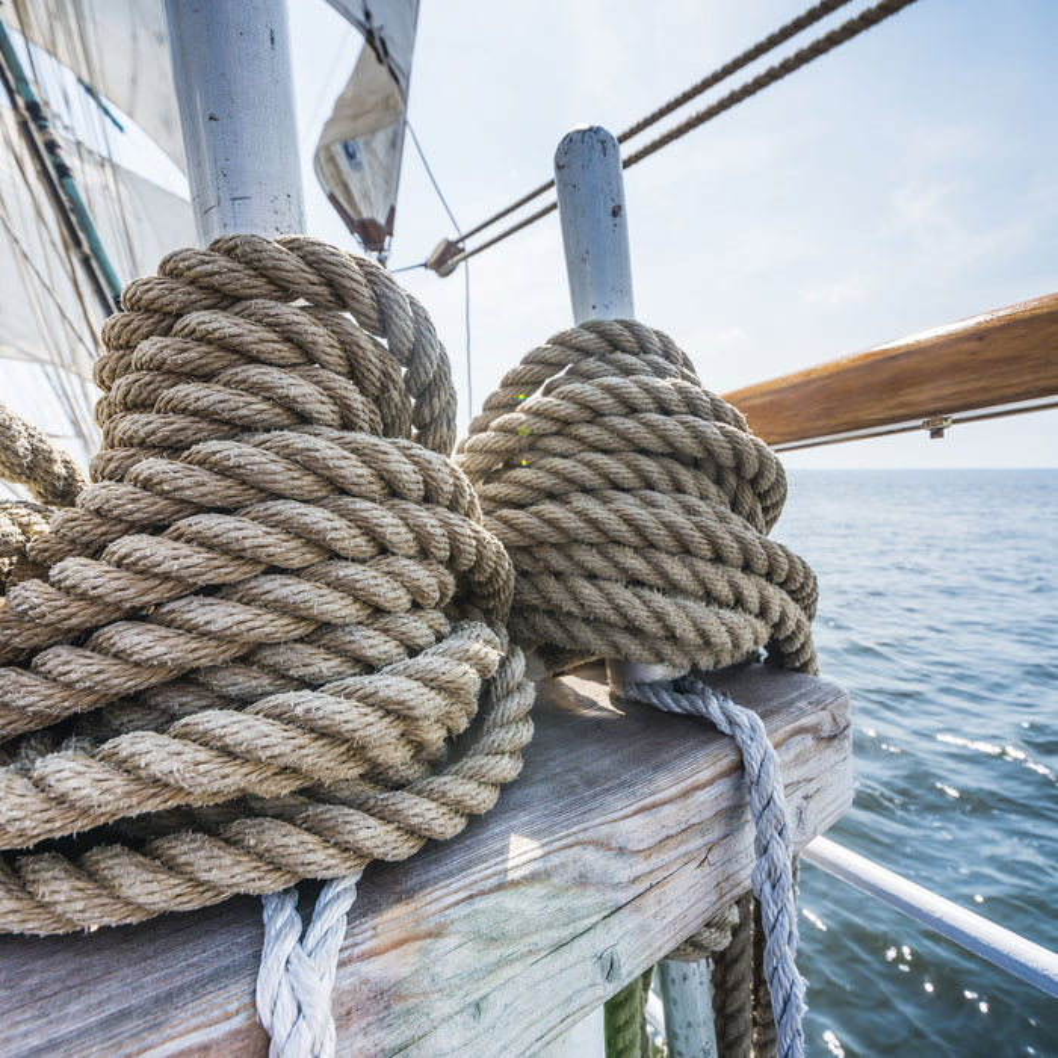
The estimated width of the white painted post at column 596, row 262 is 3.2 centimeters.
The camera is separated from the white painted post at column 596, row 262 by 40.7 centimeters.
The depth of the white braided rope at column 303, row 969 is 20.6 centimeters.
